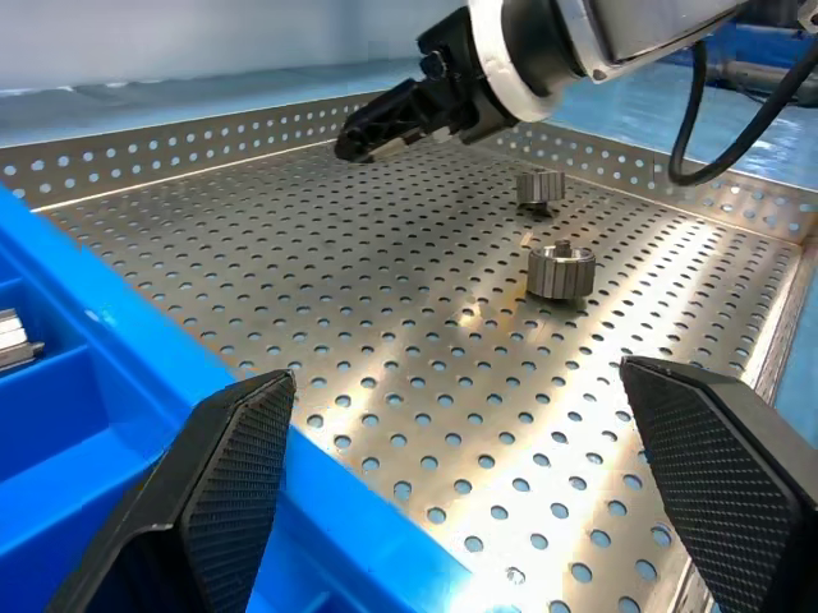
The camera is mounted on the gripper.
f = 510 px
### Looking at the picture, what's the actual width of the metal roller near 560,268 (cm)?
3.8 centimetres

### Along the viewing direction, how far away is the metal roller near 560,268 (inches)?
11.5 inches

